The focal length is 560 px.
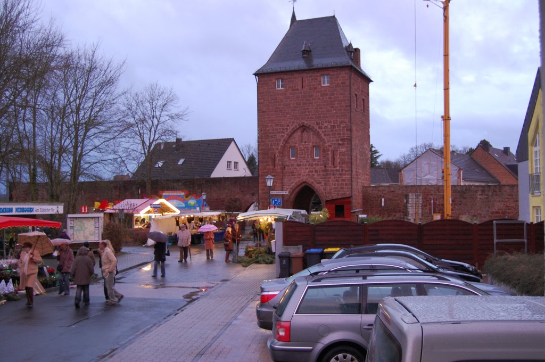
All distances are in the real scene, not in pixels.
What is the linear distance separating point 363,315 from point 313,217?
63.1 ft

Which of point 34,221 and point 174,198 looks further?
point 174,198

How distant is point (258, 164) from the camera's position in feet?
140

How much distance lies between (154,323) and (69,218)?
16.3 metres

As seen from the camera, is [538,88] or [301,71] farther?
[301,71]

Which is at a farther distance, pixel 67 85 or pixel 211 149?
pixel 211 149

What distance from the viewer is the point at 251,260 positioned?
23.3 meters

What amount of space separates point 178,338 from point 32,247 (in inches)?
243

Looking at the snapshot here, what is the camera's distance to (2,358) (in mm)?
8789

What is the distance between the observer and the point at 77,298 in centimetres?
1312

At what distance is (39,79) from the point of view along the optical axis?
21438mm

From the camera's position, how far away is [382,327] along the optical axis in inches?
147

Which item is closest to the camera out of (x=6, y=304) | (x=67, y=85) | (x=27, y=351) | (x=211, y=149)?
(x=27, y=351)

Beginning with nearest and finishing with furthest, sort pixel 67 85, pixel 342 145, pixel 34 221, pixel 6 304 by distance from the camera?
pixel 6 304, pixel 34 221, pixel 67 85, pixel 342 145

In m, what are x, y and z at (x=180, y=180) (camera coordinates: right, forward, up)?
(-8.41, 50.97, 0.07)

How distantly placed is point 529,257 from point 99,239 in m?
19.8

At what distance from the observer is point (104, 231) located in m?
28.4

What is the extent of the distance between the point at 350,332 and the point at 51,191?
2845cm

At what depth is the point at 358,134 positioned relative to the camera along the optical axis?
41656 mm

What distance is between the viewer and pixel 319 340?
685cm

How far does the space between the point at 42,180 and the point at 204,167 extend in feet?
83.5

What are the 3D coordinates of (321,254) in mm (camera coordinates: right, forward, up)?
(1563, 17969, -2349)

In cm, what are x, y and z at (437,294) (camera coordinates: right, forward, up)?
(204, 691, -140)
